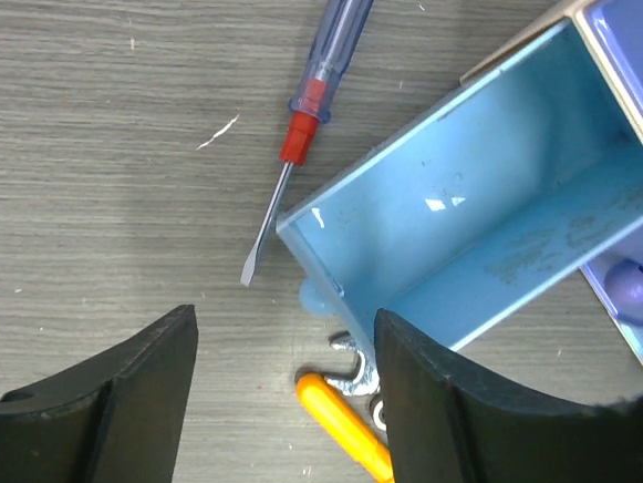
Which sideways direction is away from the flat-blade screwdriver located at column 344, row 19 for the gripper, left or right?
Left
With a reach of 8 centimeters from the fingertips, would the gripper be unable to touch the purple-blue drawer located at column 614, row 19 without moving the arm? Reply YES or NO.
YES
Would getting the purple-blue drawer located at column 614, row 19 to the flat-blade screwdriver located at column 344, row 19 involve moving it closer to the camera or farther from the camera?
Farther
